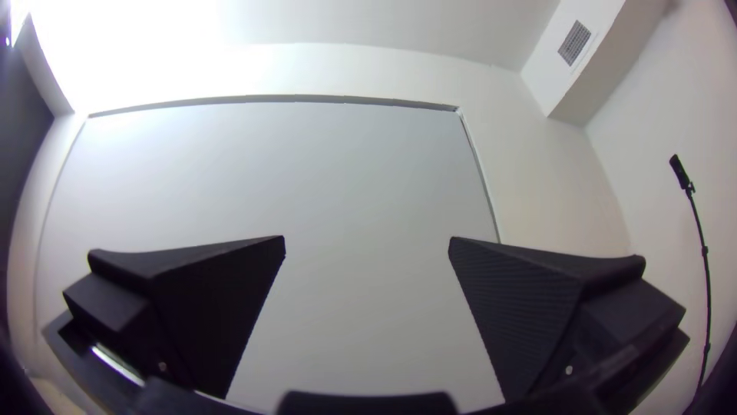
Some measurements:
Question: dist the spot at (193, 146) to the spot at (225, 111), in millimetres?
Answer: About 183 millimetres, straight-line.

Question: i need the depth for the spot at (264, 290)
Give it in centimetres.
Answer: About 8.7 centimetres.

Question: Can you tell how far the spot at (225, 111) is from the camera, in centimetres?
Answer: Depth: 86.0 centimetres.

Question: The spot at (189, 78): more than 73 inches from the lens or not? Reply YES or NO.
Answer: NO.

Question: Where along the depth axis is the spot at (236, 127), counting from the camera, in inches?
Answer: I'd say 32.6 inches.

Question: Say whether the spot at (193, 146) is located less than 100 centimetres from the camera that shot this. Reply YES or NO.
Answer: YES.

